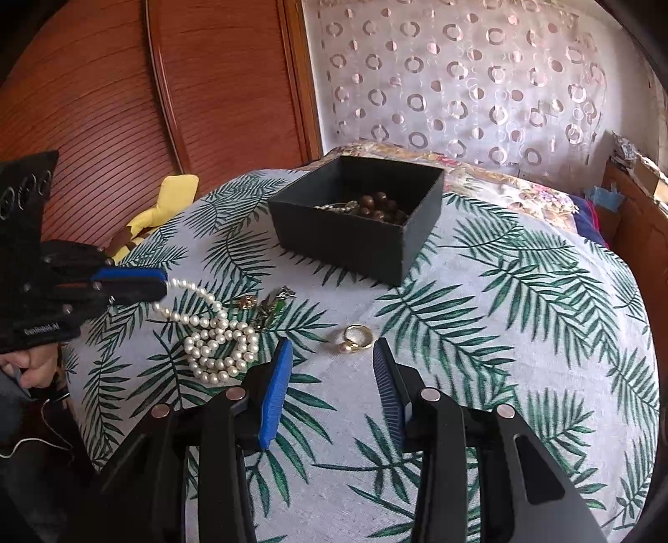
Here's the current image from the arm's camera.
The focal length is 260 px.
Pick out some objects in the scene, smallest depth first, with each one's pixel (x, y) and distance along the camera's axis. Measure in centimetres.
1. gold ring: [350, 344], 16.4 cm
2. white pearl necklace: [201, 347], 16.5 cm
3. black box: [386, 253], 18.0 cm
4. yellow cloth: [176, 193], 55.5 cm
5. floral bedspread: [488, 178], 100.0 cm

